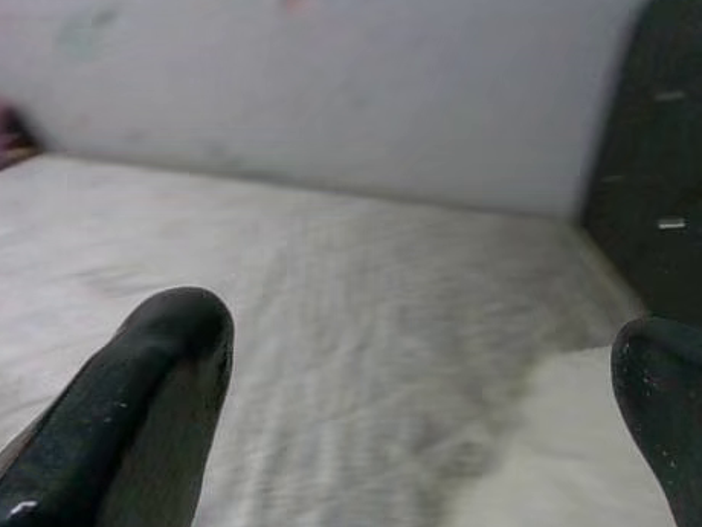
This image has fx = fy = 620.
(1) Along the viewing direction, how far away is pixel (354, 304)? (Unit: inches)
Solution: About 38.2 in.
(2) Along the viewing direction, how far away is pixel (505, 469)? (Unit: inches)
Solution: About 19.8 in.
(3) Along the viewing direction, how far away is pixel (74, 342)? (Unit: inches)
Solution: About 31.7 in.
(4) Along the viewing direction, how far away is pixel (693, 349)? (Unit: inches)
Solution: About 3.1 in.
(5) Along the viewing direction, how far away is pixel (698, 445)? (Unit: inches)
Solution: About 3.0 in.
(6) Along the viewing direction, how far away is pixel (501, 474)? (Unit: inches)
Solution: About 19.7 in.
